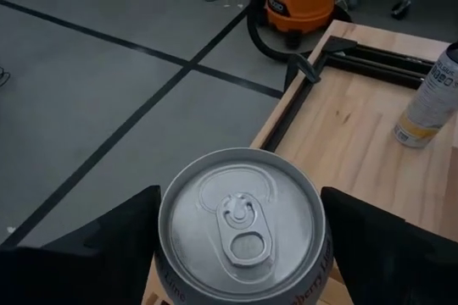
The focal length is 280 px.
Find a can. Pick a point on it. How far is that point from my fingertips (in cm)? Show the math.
Where the fingertips would meet: at (247, 202), depth ≈ 11.0 cm
Can: at (246, 251), depth ≈ 8.7 cm
Forward = object depth - fingertip depth = 8.7 - 11.0 = -2.3 cm
Right of the fingertips ≈ -0.2 cm
Down from the fingertips ≈ 1.1 cm
Total distance = √(forward² + right² + down²) = √((-2.3)² + (-0.2)² + 1.1²) = 2.6 cm
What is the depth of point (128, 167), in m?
1.510
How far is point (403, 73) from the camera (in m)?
0.533
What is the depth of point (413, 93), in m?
0.517
